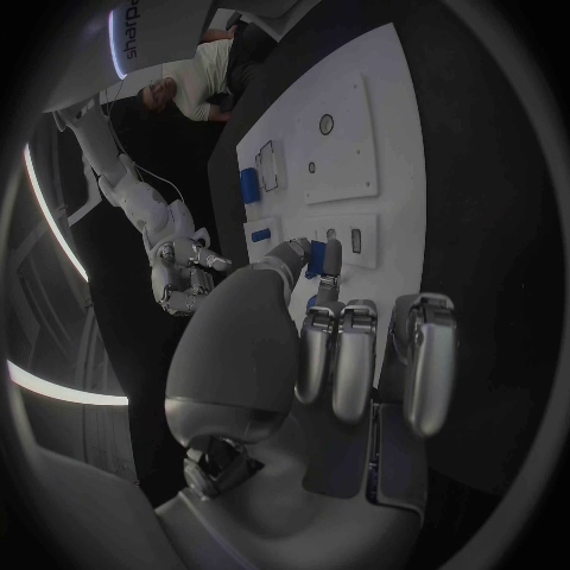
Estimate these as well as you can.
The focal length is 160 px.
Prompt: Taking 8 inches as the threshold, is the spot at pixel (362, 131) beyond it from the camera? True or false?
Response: false

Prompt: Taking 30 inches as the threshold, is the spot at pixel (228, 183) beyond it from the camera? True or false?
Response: false

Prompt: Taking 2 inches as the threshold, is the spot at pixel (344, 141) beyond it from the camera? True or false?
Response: true

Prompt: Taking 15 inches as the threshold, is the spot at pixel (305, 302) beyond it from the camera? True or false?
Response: false

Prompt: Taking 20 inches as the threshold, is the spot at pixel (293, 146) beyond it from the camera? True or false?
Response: false

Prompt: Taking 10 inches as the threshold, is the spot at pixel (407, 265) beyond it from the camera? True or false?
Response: false

